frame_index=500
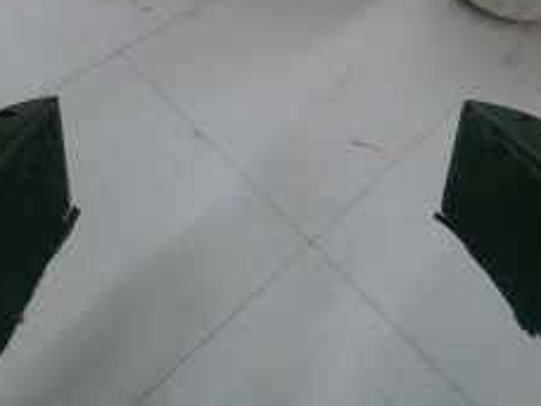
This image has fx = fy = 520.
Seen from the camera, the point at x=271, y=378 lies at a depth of 136 mm.
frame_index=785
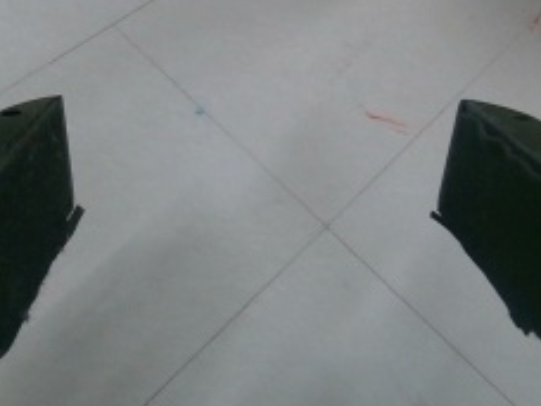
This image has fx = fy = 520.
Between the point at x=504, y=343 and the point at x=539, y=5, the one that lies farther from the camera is the point at x=539, y=5.
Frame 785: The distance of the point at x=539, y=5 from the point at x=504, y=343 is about 128 mm.
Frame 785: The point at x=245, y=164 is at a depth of 147 mm.
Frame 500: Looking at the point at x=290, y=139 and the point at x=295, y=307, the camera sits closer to the point at x=295, y=307.
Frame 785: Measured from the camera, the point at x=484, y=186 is 91 mm away.
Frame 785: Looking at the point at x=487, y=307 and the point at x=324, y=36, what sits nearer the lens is the point at x=487, y=307.
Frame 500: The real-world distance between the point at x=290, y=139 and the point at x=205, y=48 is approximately 46 mm.
